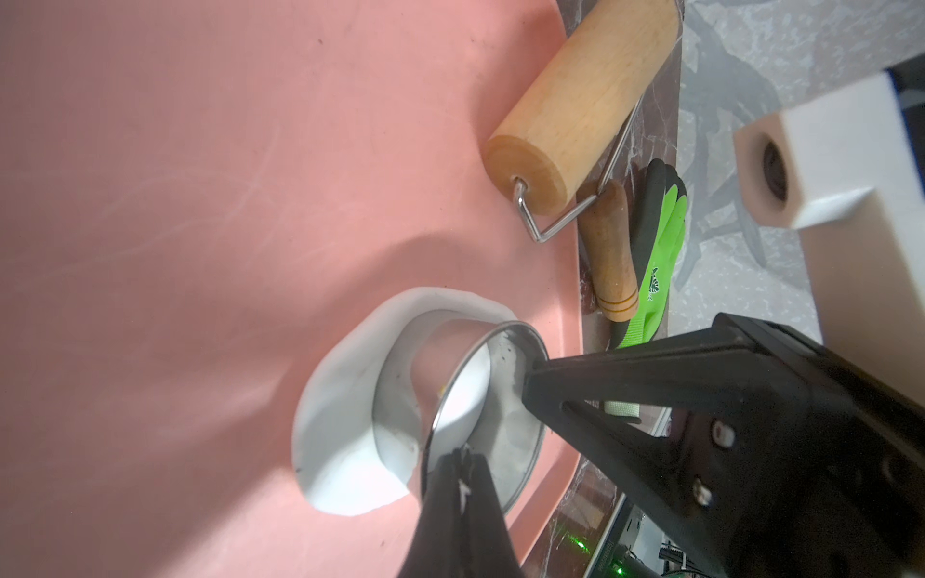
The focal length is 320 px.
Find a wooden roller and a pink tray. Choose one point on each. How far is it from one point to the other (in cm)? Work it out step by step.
Wooden roller: at (550, 139), depth ~ 11.5 cm
Pink tray: at (242, 175), depth ~ 8.0 cm
Offset in the image plane ~ 8.9 cm
Depth offset = 11.5 - 8.0 = 3.5 cm
Distance = sqrt(offset in the image plane**2 + depth offset**2) = sqrt(8.9**2 + 3.5**2) = 9.6 cm
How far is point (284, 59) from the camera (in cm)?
8.3
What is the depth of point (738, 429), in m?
0.095
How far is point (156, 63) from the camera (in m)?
0.067
